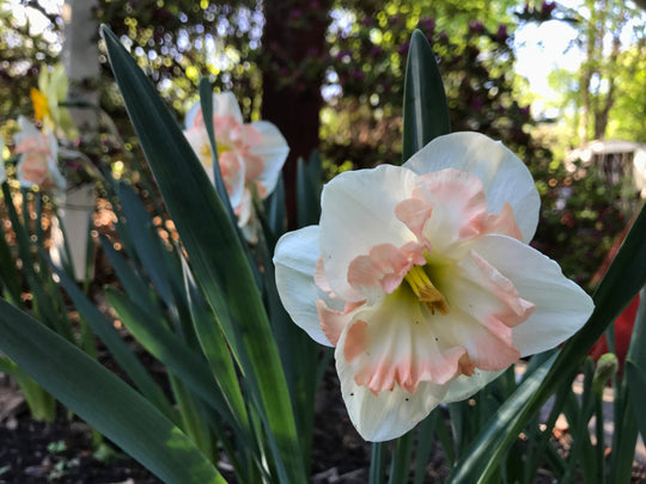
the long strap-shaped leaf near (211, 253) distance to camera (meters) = 0.287
